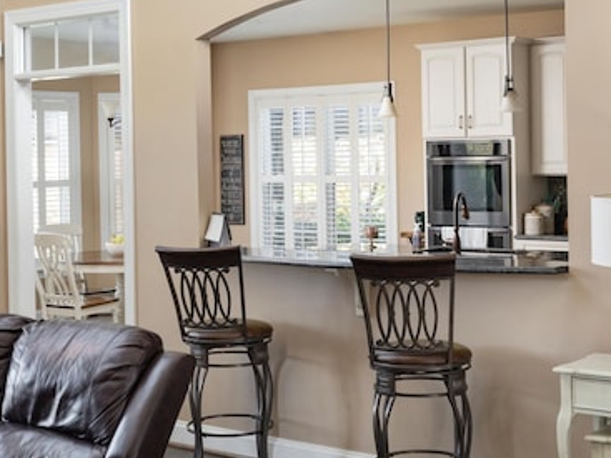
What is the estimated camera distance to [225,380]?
583 centimetres

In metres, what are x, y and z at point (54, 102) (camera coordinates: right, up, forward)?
(-2.42, 1.22, 10.46)

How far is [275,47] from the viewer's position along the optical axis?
401 inches

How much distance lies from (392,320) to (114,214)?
6.71m

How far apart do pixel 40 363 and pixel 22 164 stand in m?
3.27

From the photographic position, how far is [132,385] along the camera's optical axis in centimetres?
353

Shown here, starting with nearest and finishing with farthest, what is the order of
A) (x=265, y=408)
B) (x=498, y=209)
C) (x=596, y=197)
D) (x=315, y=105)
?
(x=596, y=197), (x=265, y=408), (x=498, y=209), (x=315, y=105)

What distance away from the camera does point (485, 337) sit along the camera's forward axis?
4939mm

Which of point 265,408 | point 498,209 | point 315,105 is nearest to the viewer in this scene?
point 265,408

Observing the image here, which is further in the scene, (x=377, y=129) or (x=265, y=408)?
(x=377, y=129)

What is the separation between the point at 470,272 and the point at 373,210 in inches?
191

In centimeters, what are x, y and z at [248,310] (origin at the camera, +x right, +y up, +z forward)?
(-30, -43, 576)

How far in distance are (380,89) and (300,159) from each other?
1.07 meters

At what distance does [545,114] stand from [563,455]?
447 cm

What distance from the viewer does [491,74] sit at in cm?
827

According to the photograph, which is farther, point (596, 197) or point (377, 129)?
point (377, 129)

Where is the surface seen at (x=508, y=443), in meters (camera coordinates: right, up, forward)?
(0.89, -0.94, 4.89)

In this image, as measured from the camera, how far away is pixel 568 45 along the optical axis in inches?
180

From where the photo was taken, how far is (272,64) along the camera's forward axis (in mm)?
10217

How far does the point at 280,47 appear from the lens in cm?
1015

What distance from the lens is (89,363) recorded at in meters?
3.61

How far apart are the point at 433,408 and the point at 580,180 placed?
1.29 m

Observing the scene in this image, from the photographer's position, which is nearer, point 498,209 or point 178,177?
point 178,177
